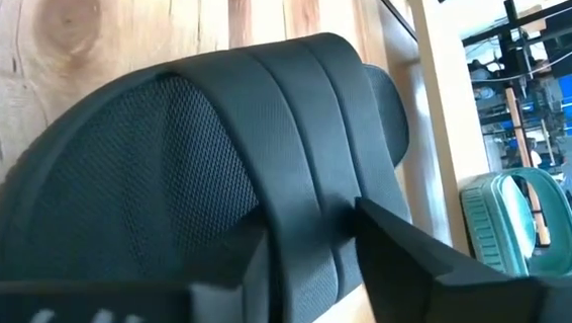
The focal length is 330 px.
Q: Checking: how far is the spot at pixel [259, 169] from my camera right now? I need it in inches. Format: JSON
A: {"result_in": 3}
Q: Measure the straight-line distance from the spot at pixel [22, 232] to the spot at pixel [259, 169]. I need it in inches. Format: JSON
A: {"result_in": 2}
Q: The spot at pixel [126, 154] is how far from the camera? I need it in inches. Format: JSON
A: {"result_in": 3}
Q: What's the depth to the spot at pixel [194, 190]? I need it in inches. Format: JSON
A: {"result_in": 3}
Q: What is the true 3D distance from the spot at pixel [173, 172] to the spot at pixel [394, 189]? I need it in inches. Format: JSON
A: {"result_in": 3}
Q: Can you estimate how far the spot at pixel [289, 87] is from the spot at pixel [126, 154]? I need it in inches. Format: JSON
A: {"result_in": 2}
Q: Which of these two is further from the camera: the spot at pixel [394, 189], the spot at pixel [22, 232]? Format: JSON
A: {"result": "spot at pixel [394, 189]"}
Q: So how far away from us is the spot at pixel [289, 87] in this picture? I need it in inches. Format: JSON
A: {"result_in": 4}
